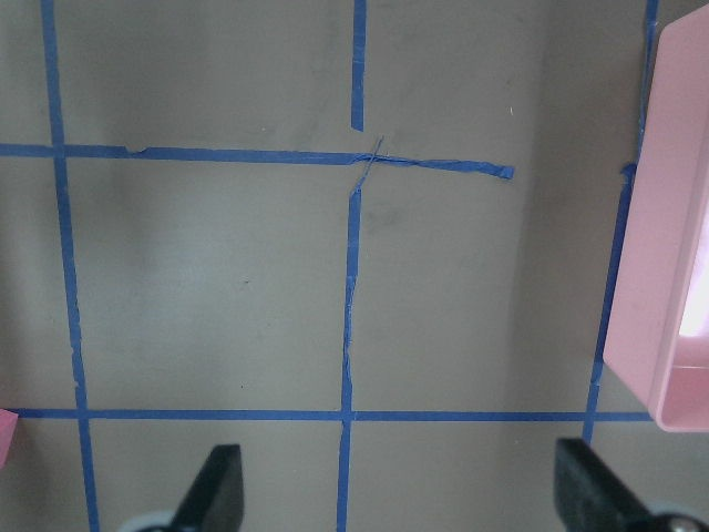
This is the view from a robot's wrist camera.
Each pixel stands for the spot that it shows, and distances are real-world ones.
Report the point-to-point distance between the point at (379, 140) and the point at (166, 18). Roughly is fine.
=> 189 mm.
What distance is the point at (322, 191) from the camera at? Roughly is fine.
=> 433 mm.
How far away does the point at (379, 140) sit from the point where this was shot? Roughly is fine.
=> 425 mm.
